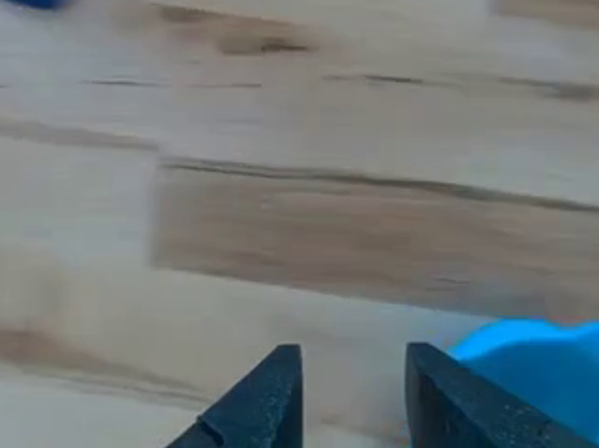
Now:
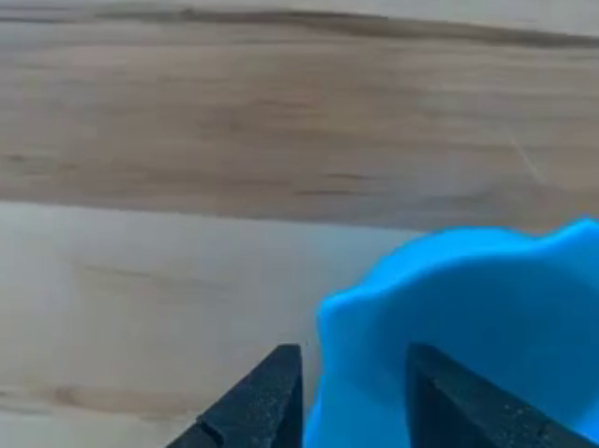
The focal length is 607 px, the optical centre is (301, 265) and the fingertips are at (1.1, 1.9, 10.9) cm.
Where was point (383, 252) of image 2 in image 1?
[470, 332]
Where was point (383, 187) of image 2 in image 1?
[471, 289]
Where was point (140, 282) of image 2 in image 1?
[314, 336]
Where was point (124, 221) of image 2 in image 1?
[309, 297]
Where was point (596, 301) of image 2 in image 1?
out of view
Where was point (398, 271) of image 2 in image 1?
[478, 345]
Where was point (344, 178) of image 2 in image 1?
[446, 281]
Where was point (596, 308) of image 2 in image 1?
out of view
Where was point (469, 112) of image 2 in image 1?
[526, 246]
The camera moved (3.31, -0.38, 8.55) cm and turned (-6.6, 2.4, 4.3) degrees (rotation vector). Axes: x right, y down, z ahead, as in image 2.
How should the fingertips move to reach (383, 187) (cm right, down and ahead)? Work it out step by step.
In image 1: (471, 289)
Lens distortion: small
With the camera's turn undone = (471, 289) rotated by (6.6, -2.4, -4.3) degrees = (443, 207)
Parallax in x = 443 - 383 = 60 px
Pixels from centre = 443 - 301 = 142 px
Depth = (focal length * move right - pixels from centre * move ahead) / parallax = (607 * 3.31 - 142 * 8.55) / 60 = (2009.17 - 1214.1) / 60 = 795.07 / 60 = 13.3 cm
Right of the camera = (x - centre x) * depth / focal length = (383 - 301) * 13.3 / 607 = 1.8 cm
Down from the camera = (y - centre y) * depth / focal length = (187 - 265) * 13.3 / 607 = -1.7 cm
From the fingertips = (right, down, depth) - fingertips = (1.8, -1.7, 13.3) - (1.1, 1.9, 10.9) = (0.7, -3.6, 2.4) cm
Between the fingers? no
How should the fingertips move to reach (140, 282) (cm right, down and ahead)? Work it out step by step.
In image 1: (314, 336)
Lens distortion: small
With the camera's turn undone = (314, 336) rotated by (6.6, -2.4, -4.3) degrees = (291, 266)
Parallax in x = 291 - 140 = 151 px
Pixels from centre = 291 - 301 = -10 px
Depth = (focal length * move right - pixels from centre * move ahead) / parallax = (607 * 3.31 - (-10) * 8.55) / 151 = (2009.17 - (-85.5)) / 151 = 2094.67 / 151 = 13.9 cm
Right of the camera = (x - centre x) * depth / focal length = (140 - 301) * 13.9 / 607 = -3.7 cm
Down from the camera = (y - centre y) * depth / focal length = (282 - 265) * 13.9 / 607 = 0.4 cm
From the fingertips = (right, down, depth) - fingertips = (-3.7, 0.4, 13.9) - (1.1, 1.9, 10.9) = (-4.8, -1.5, 3.0) cm
Between the fingers? no
